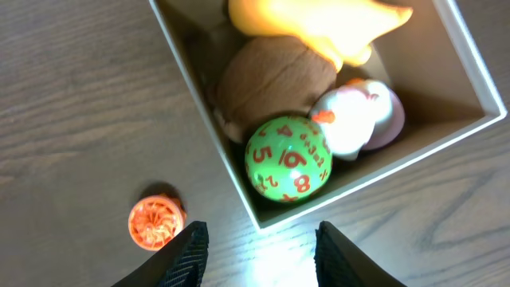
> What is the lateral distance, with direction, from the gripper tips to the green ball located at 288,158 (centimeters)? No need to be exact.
Around 2 cm to the right.
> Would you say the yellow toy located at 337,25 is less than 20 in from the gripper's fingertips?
Yes.
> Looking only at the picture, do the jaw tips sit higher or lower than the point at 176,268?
In the picture, the jaw tips appear higher than the point at 176,268.
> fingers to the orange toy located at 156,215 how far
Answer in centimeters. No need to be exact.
18 cm, roughly.
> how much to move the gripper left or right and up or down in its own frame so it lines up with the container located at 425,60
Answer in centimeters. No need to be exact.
The in-plane displacement from the gripper axis to the container located at 425,60 amounts to 14 cm to the right and 4 cm up.
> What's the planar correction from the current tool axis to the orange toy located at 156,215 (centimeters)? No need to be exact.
It's 9 cm to the left and 10 cm down.
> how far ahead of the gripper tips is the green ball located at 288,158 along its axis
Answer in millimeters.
81 mm or so.
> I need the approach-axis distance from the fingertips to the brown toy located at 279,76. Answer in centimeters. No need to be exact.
Around 12 cm to go.
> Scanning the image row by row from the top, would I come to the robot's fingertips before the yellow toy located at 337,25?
No.
